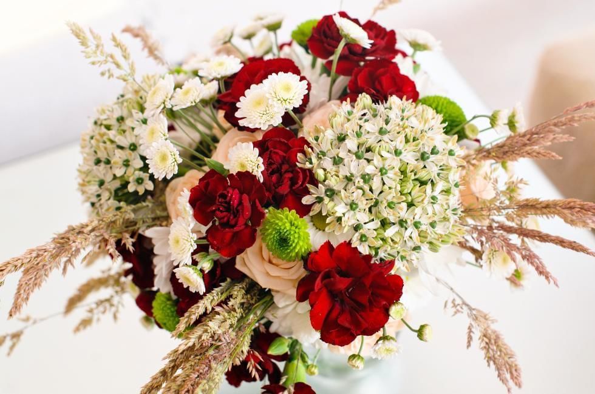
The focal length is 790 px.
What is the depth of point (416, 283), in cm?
58.6
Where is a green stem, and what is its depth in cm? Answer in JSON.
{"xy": [335, 66], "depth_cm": 59.9}
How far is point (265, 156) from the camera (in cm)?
53.7
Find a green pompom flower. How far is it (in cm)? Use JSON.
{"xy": [285, 234], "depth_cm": 52.4}
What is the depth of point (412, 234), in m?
0.528
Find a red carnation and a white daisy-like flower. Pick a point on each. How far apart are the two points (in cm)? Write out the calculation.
Red carnation: at (347, 293), depth: about 52.2 cm
White daisy-like flower: at (181, 241), depth: about 53.6 cm
Difference in the image plane: about 11.6 cm
Depth difference = 53.6 - 52.2 = 1.4 cm
Total distance = sqrt(difference in the image plane^2 + depth difference^2) = sqrt(11.6^2 + 1.4^2) = 11.7 cm
